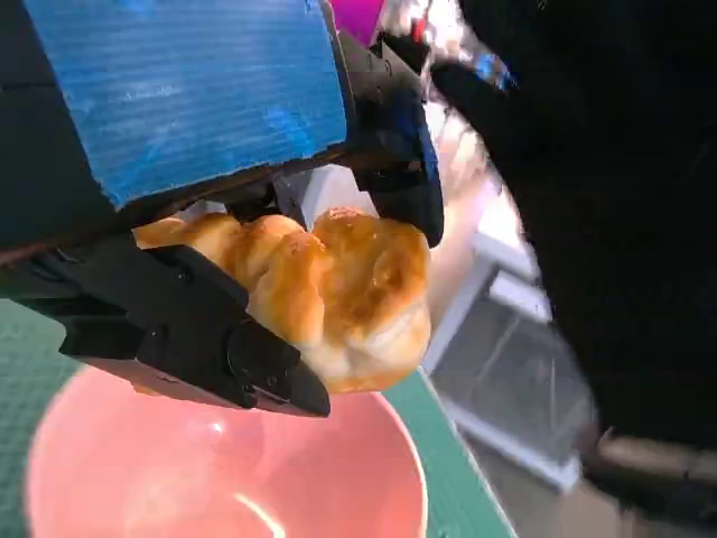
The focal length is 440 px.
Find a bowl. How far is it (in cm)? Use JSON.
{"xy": [225, 482], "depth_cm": 29.0}
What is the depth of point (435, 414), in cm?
46.1
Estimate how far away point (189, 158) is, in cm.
6.0
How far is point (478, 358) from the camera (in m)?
1.280
